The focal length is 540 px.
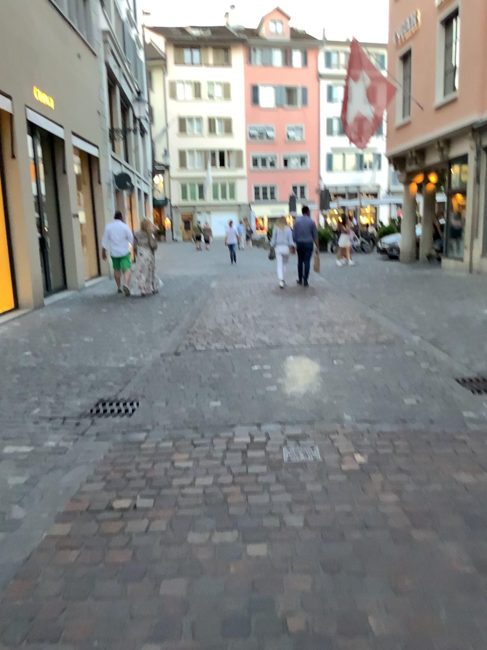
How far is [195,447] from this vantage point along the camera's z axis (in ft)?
11.0

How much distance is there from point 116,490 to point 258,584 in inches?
43.0

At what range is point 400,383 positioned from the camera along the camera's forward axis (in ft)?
14.5

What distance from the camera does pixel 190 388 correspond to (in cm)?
455

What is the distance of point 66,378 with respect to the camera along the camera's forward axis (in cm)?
496

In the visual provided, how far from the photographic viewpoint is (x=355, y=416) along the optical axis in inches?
148

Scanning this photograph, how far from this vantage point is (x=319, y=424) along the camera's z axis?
365 centimetres

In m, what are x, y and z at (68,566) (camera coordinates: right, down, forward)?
(-0.70, 1.00, 2.18)

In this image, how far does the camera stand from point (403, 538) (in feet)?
7.40

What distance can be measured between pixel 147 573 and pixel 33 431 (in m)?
1.99

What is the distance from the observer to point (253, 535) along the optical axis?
231cm

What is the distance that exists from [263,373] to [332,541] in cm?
261

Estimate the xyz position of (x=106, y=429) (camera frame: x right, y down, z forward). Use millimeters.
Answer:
(-946, 774, 3754)

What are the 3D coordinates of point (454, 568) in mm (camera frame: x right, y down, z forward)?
(804, 953, 2049)

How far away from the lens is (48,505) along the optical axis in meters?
2.71

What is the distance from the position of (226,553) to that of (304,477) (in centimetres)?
78

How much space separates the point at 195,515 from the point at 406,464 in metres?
1.21
